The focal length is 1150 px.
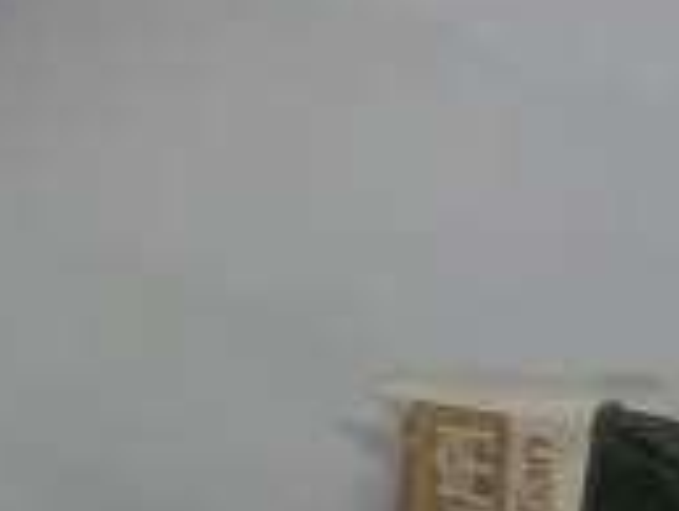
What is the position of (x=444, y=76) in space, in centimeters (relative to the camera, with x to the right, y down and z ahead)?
(2.0, -3.7, 25.5)

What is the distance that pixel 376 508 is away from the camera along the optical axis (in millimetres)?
182

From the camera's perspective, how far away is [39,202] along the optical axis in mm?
219

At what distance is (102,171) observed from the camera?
0.226 m

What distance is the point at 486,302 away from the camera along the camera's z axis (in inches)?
8.41

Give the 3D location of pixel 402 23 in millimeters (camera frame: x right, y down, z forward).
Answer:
(12, -50, 265)

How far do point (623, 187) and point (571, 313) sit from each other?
0.035 meters

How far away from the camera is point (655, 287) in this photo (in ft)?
0.724

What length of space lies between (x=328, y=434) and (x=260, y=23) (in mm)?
108

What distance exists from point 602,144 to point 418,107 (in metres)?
0.037

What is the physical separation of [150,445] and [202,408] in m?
0.011

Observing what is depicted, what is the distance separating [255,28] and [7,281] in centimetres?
8.7

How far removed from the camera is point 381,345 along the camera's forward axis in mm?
204

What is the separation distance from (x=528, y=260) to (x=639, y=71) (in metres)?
0.062

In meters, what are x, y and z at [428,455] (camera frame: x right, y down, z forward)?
(0.013, 0.030, 0.176)

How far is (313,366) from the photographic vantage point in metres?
0.200

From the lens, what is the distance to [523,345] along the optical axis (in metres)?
0.208

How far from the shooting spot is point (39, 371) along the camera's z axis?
19.2 centimetres
